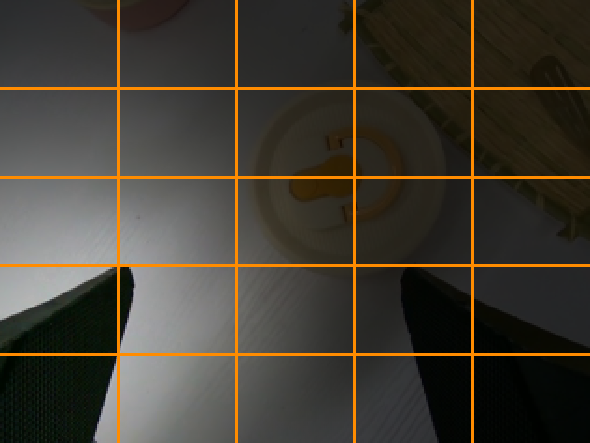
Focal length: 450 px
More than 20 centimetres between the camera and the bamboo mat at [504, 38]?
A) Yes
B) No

A

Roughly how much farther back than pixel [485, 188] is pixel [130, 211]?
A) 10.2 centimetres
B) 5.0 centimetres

B

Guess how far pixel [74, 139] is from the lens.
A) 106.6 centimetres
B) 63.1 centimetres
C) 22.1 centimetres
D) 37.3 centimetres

D

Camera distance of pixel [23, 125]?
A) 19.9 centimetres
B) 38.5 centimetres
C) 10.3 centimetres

B

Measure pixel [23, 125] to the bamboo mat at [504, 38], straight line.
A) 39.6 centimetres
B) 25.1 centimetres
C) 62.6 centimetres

A

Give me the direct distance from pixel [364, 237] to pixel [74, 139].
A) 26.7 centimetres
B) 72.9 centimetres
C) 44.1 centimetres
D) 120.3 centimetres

A

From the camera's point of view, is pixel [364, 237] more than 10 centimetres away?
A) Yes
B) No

A

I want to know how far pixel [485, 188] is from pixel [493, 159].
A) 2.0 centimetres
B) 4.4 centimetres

A

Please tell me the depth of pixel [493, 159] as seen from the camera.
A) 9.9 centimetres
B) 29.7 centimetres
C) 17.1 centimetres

B

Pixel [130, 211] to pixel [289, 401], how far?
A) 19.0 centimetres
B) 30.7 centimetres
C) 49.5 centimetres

A

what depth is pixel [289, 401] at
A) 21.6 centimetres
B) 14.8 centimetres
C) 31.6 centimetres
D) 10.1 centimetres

C

